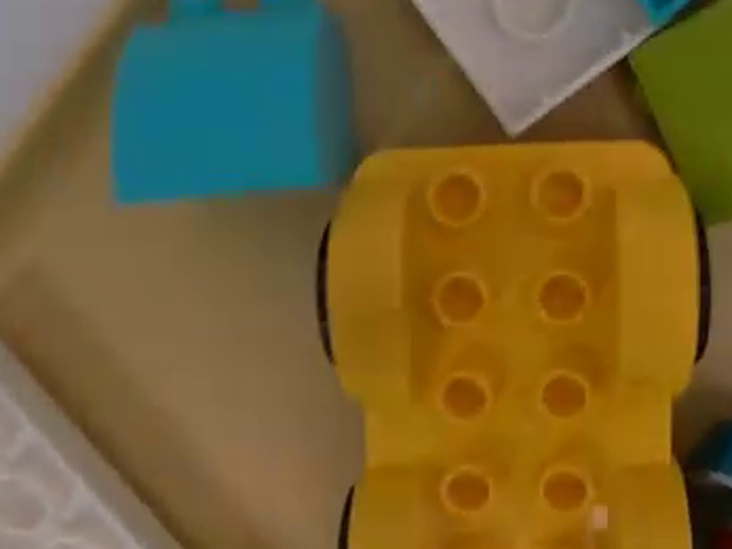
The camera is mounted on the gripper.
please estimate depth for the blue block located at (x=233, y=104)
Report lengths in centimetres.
13.6 cm
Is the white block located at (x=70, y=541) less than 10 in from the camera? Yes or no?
Yes
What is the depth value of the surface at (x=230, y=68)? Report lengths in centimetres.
13.6 cm
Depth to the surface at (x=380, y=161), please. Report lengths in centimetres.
13.2 cm
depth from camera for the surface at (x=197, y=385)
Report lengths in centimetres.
17.0 cm
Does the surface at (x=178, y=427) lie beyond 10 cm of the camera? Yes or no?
Yes
